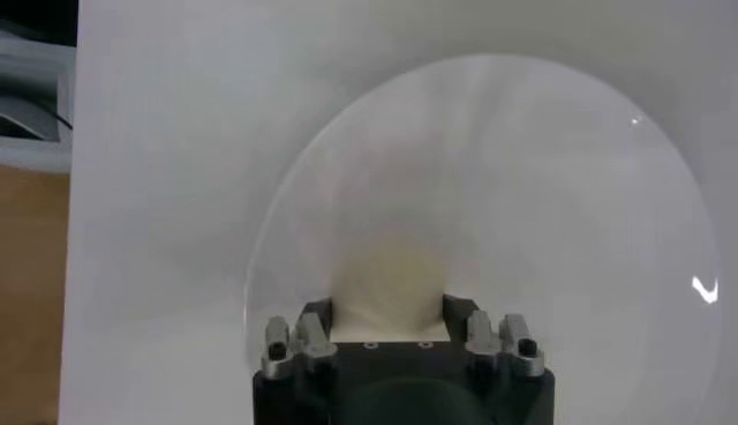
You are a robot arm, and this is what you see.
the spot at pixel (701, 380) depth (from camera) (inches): 11.0
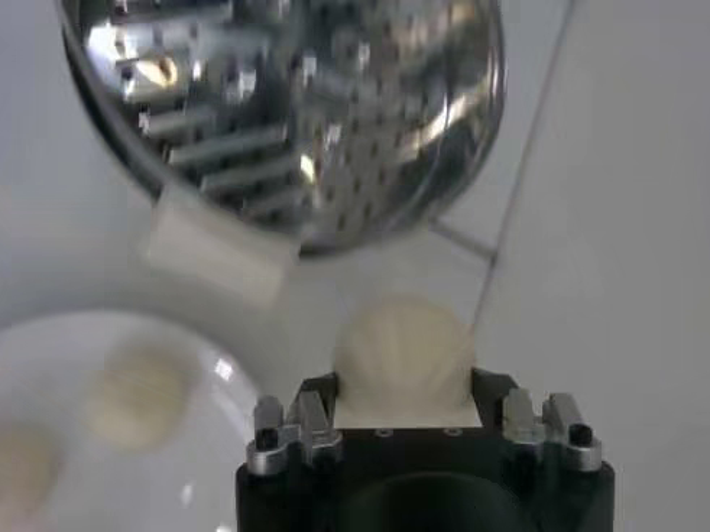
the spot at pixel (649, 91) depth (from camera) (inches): 21.3
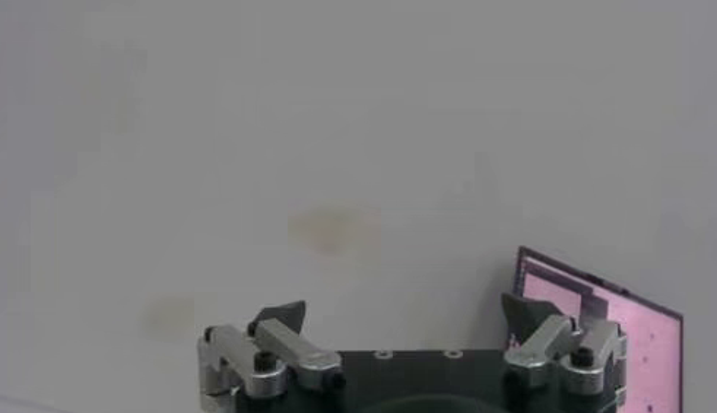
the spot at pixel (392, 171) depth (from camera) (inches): 27.0
